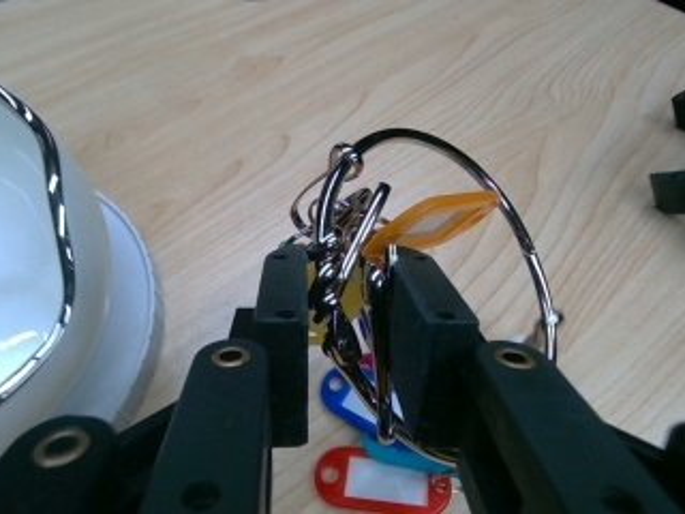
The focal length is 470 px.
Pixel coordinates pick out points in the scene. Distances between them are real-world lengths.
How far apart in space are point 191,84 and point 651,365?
0.286 meters

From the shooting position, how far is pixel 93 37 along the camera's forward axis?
30.0 cm

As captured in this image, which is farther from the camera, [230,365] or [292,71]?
[292,71]

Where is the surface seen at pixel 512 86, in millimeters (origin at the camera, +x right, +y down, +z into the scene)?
(111, -113, 317)

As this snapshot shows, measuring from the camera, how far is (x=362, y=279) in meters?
0.114

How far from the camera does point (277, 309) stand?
8.0 centimetres

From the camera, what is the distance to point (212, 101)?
10.90 inches

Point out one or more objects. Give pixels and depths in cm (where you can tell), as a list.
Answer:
- large wire key ring (529, 266)
- orange tag (429, 219): 12.6 cm

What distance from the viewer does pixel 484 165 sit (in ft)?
0.894

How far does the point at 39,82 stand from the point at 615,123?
0.361m

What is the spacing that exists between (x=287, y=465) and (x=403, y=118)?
20.7 cm

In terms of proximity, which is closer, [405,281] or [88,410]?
[405,281]

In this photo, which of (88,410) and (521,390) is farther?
(88,410)

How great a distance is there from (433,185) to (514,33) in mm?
176

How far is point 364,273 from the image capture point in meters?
0.114

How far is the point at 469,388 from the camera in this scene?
0.250ft

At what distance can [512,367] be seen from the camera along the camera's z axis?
0.071 meters

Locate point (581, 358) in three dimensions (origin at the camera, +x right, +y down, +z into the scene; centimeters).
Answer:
(10.4, 4.4, 21.2)
